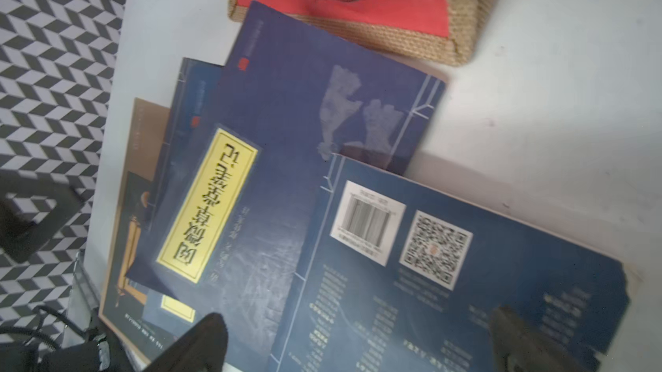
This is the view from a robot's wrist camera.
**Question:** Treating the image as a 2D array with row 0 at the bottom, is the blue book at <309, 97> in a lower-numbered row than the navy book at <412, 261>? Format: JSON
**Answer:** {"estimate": "no"}

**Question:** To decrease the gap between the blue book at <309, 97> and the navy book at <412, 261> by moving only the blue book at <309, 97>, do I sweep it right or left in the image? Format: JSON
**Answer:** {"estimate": "right"}

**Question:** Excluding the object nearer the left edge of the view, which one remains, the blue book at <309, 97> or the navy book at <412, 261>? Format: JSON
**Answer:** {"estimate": "the navy book"}

